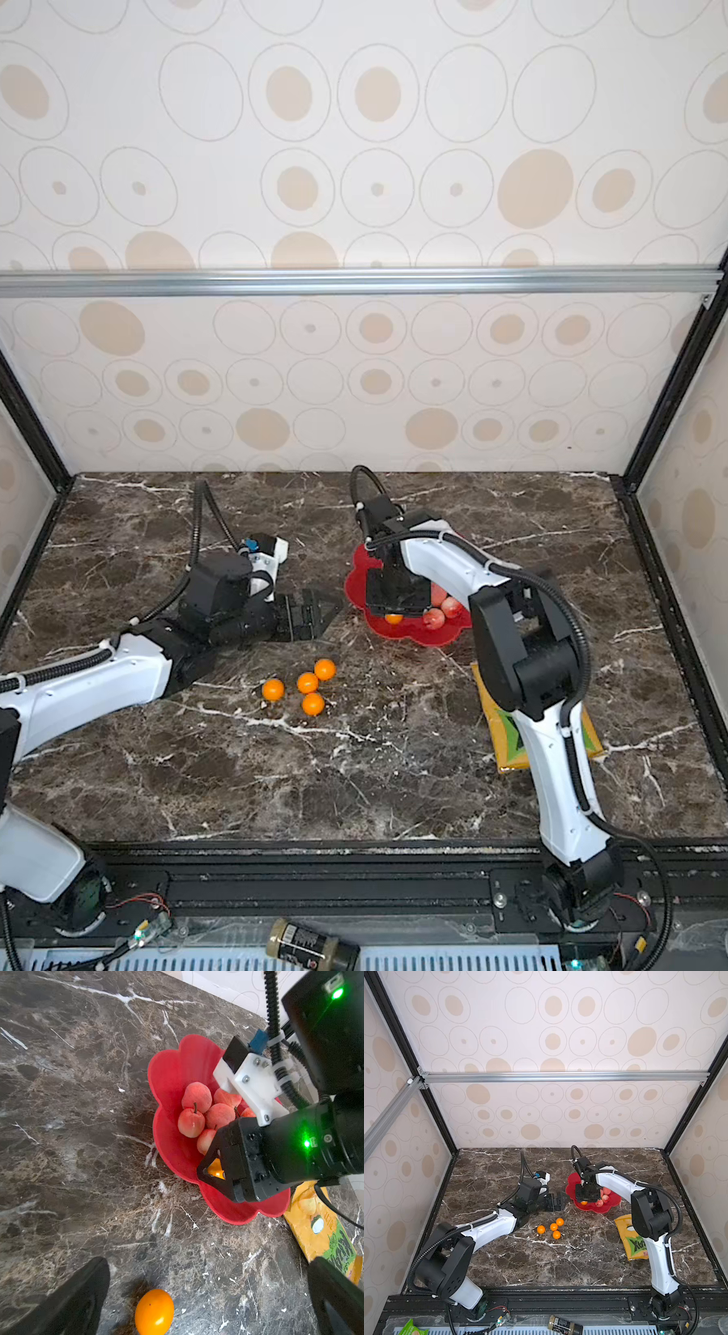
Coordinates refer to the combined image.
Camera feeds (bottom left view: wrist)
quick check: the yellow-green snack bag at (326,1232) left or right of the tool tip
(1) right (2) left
1
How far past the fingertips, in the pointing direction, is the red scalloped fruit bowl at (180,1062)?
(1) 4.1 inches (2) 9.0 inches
2
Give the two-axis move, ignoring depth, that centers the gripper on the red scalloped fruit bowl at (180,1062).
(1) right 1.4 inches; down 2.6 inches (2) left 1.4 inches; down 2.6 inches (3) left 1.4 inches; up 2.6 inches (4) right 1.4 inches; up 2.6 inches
3
